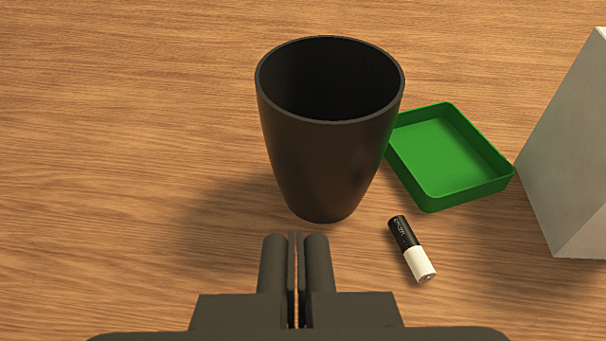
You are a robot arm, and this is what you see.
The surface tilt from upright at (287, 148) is 3 deg.
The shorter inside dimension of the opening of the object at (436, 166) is 0.08 m.
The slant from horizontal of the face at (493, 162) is 89 deg.
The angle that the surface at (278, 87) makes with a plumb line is 3 deg.
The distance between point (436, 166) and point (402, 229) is 0.09 m.
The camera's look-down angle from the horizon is 49 deg.
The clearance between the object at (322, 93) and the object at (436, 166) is 0.03 m.
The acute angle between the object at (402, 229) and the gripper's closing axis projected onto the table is 75 deg.
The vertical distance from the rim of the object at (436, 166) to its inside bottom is 0.02 m.
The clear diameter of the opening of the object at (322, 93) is 0.09 m.
